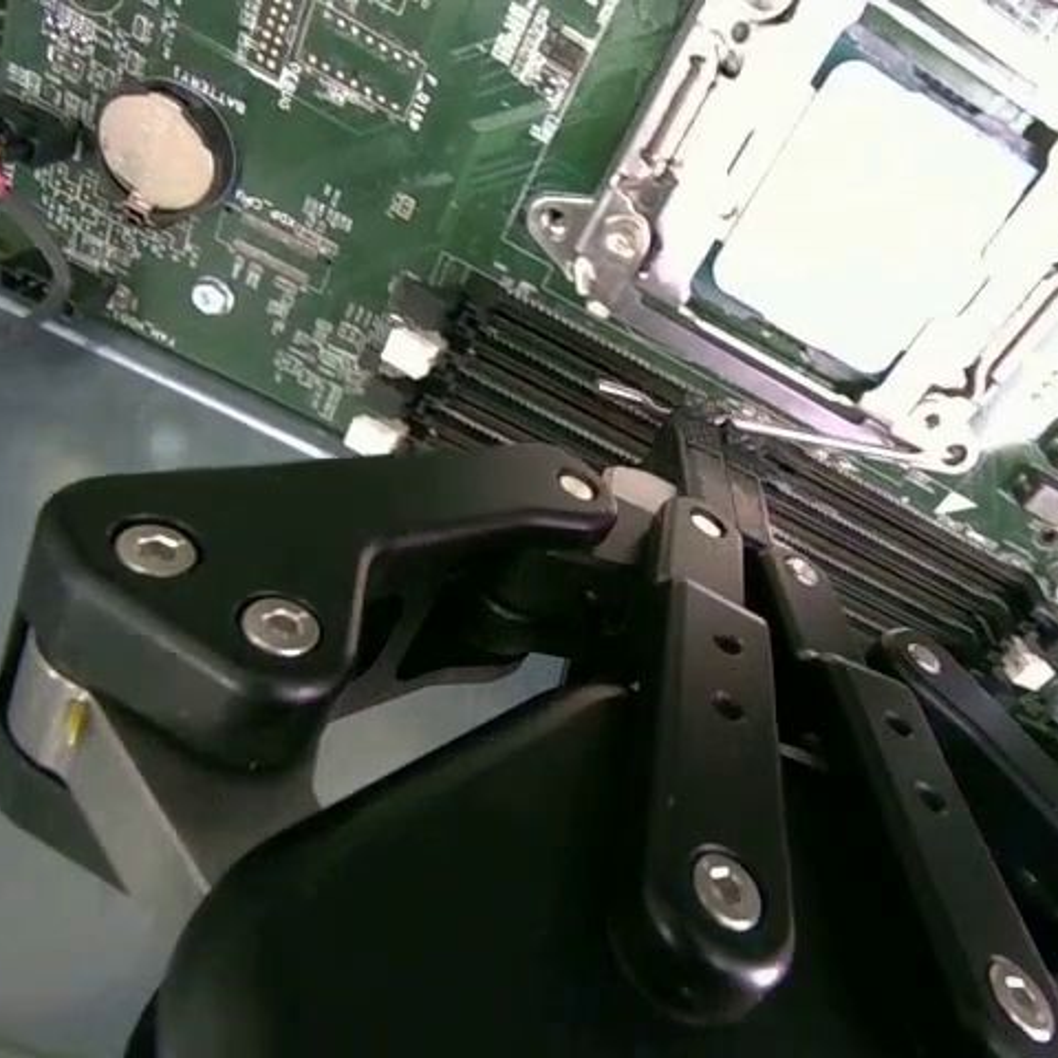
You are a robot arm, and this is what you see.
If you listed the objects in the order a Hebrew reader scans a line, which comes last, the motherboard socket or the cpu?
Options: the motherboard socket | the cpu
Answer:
the motherboard socket
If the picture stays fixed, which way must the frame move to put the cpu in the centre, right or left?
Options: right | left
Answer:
right
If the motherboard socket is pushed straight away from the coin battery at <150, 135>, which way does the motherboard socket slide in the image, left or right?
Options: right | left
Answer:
right
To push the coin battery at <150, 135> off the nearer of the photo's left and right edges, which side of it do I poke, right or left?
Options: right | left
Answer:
right
